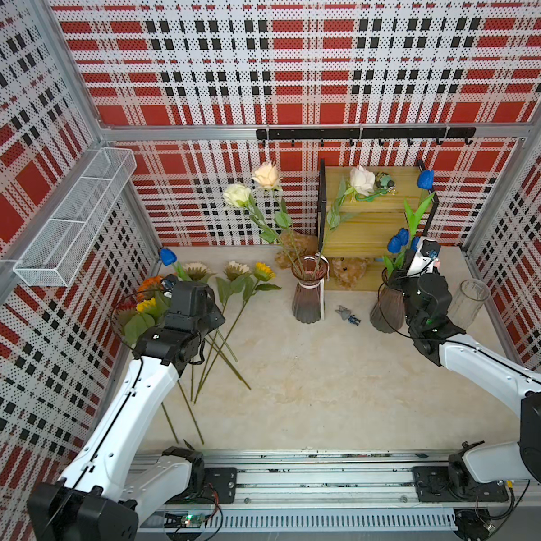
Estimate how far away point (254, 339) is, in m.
0.996
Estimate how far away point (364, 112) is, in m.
0.899
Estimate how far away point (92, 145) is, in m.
0.905
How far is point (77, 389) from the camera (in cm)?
84.0
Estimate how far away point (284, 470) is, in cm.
78.5
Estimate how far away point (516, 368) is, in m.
0.512
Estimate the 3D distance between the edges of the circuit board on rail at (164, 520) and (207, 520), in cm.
11.3
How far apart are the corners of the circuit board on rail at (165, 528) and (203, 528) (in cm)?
9.1
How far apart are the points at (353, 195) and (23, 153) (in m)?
0.730
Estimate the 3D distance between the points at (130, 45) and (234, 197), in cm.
41.9
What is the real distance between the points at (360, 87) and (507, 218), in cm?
63.5
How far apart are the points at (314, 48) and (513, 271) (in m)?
0.865
